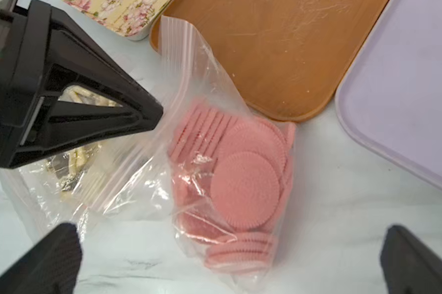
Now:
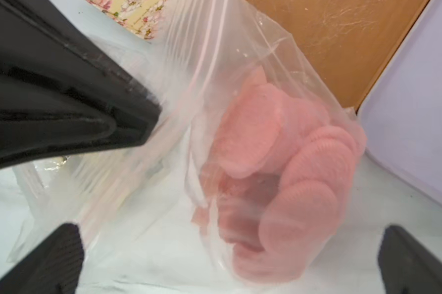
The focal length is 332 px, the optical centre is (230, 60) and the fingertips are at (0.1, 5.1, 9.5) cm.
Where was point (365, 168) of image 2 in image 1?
[345, 146]
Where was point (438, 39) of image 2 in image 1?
[410, 17]
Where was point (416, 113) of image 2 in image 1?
[391, 90]
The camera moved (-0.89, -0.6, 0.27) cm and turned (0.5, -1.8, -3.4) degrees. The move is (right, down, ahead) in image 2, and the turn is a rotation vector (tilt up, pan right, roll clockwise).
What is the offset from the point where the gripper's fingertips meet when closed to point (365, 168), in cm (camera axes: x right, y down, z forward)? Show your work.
Match in image 1: (345, 146)
Lens distortion: small
With the camera's turn undone = (345, 146) rotated by (-0.5, 1.8, 3.4) degrees = (352, 157)
Shift in x = 352 - 365 = -13 px
Pixels from centre = 352 - 230 = 122 px
Depth = (focal length * move right - pixels from centre * move ahead) / shift = (332 * (-0.89) - 122 * 0.27) / (-13) = (-295.48 - 32.94) / (-13) = -328.42 / (-13) = 25.3 cm
Right of the camera ≈ 10.2 cm
Down from the camera ≈ 7.7 cm
Offset = (right, down, depth) - fingertips = (10.2, 7.7, 25.3) - (0.1, 5.1, 9.5) = (10.1, 2.6, 15.8) cm
If I closed now, would that point be between the fingertips? no
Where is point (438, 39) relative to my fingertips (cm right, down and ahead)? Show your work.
Match in image 1: (410, 17)
Lens distortion: small
With the camera's turn undone = (410, 17) rotated by (-0.5, 1.8, 3.4) degrees = (426, 30)
Shift in x = 426 - 438 = -12 px
Pixels from centre = 426 - 230 = 196 px
Depth = (focal length * move right - pixels from centre * move ahead) / shift = (332 * (-0.89) - 196 * 0.27) / (-12) = (-295.48 - 52.92) / (-12) = -348.4 / (-12) = 29.0 cm
Right of the camera = (x - centre x) * depth / focal length = (438 - 230) * 29.0 / 332 = 18.2 cm
Down from the camera = (y - centre y) * depth / focal length = (39 - 60) * 29.0 / 332 = -1.8 cm
Offset = (right, down, depth) - fingertips = (18.2, -1.8, 29.0) - (0.1, 5.1, 9.5) = (18.1, -6.9, 19.5) cm
If I closed now, would that point be between the fingertips? no
